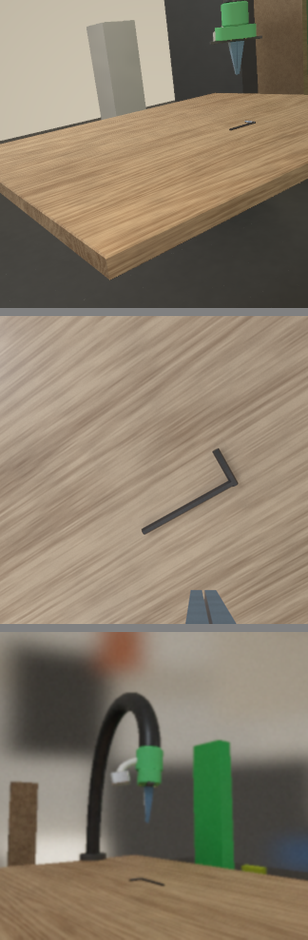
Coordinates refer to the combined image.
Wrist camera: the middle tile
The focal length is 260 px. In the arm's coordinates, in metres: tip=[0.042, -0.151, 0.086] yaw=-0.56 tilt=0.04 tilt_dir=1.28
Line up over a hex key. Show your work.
Hex key: pixel (200, 499)
Going straight down, the gripper lands at: (185, 495)
Offset right in the picture: about 0.011 m
Offset up in the picture: about -0.001 m
Picture right, in the arm's axes = (cos(yaw), sin(yaw)) = (cos(-0.56), sin(-0.56)) = (0.847, -0.531)
Picture up, in the arm's axes = (-sin(yaw), cos(yaw)) = (0.531, 0.847)
Move = offset right * picture right + offset up * picture up = 0.011 * (0.847, -0.531) + (-0.001) * (0.531, 0.847) = (0.009, -0.007) m
New position = tip + move = (0.042, -0.151) + (0.009, -0.007) = (0.051, -0.158) m
Length of the move = sqrt(0.009^2 + (-0.007)^2) = 0.011 m
Already lined up (within 0.02 m)? 0.011 < 0.02, so yes
